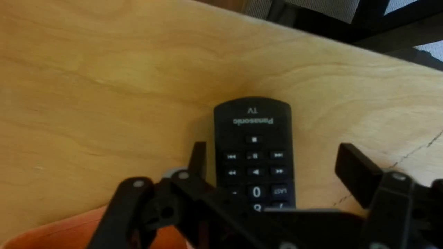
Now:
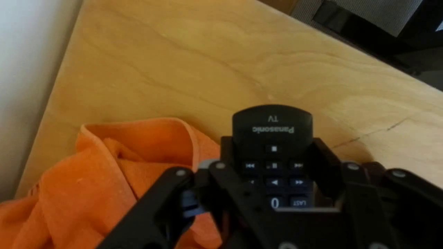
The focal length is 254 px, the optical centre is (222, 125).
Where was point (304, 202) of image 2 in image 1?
moved
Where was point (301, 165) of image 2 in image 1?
moved
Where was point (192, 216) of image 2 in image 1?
on the gripper
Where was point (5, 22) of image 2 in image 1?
out of view
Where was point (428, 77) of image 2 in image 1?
hidden
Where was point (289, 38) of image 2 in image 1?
[278, 52]
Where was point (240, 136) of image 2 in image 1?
moved
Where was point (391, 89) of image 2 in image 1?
[422, 92]
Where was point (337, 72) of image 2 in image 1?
[350, 85]
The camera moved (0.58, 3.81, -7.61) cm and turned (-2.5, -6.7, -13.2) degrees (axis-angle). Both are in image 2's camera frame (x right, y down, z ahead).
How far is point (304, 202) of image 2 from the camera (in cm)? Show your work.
Match in image 1: it moved, so can't triangulate
Depth ≈ 15.0 cm
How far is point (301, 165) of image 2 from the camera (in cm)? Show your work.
Match in image 1: it moved, so can't triangulate
Depth ≈ 15.2 cm
